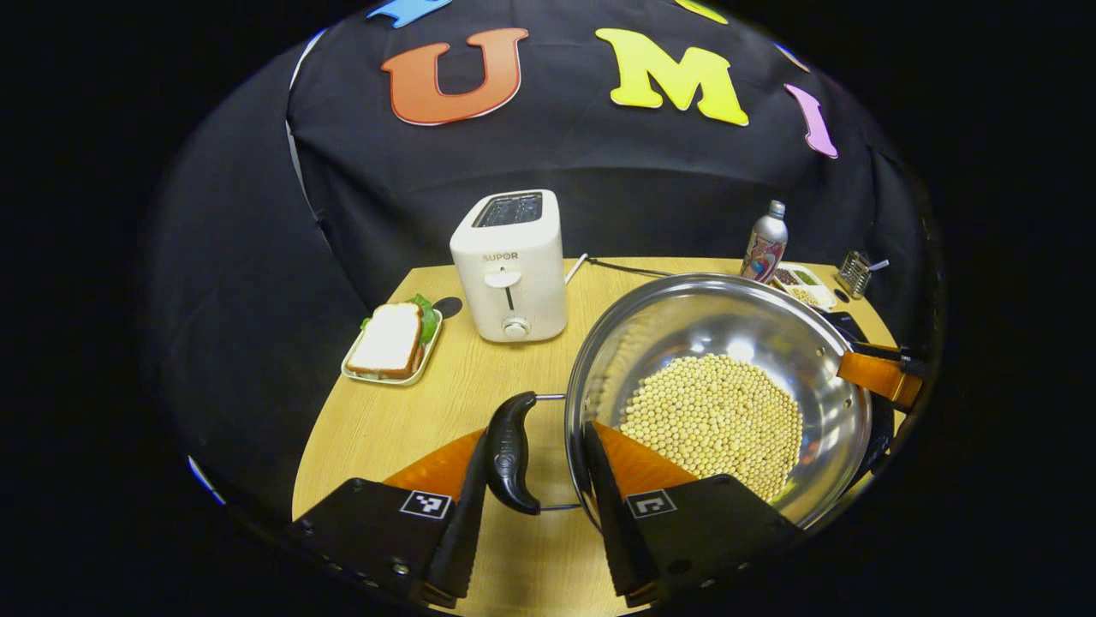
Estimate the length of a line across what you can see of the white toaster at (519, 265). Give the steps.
True span ≈ 11.0 cm
Opposite edges: (458, 271), (563, 262)
Span in the image = √((563 − 458)² + (271 − 262)²) = 105 px
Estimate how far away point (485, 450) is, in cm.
11.4
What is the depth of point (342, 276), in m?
0.53
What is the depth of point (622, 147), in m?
0.45
